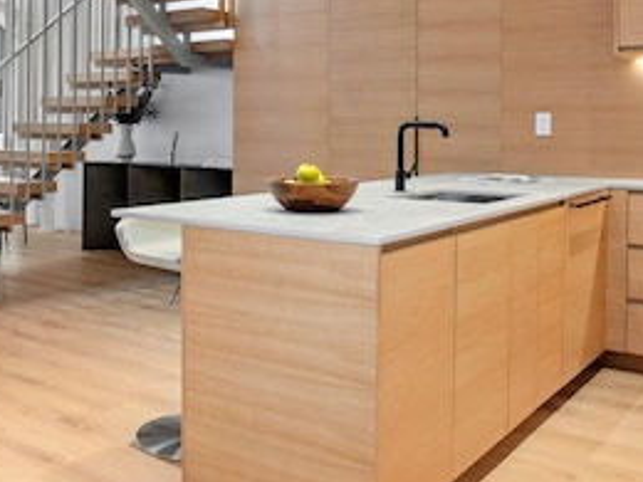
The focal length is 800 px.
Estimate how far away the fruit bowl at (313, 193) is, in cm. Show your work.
Endpoints: (269, 190), (356, 190)
Physical size ≈ 25.8 cm
Apparent size = 356 - 269 = 87 px
Depth = focal length * physical size / apparent size = 800 * 25.8 / 87 = 237.2 cm
